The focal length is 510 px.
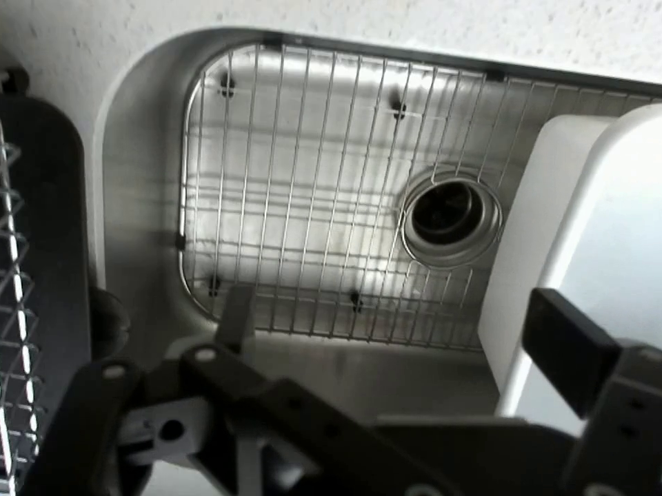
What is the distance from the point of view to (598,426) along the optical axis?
9.1 centimetres

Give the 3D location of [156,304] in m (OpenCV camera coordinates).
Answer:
(-0.208, 0.068, 0.588)

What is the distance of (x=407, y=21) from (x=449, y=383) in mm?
474

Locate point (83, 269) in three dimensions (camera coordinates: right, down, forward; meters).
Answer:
(-0.156, 0.014, 0.308)

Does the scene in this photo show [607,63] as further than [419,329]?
No

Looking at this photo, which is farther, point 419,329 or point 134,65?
point 419,329

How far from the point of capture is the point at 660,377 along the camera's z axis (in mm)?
115

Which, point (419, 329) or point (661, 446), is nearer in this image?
point (661, 446)

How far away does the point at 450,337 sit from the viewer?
0.702 m

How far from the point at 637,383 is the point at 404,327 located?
1.945ft

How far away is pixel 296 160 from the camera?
585 millimetres

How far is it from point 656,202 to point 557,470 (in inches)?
24.09

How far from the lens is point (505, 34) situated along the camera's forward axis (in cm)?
32.8

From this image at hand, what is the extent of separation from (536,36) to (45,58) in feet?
1.023

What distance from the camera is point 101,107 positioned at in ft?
1.075

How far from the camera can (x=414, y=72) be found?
1.796 feet

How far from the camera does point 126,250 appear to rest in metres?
0.440

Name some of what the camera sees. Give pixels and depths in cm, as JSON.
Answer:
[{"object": "sink", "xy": [140, 171], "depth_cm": 45.5}]
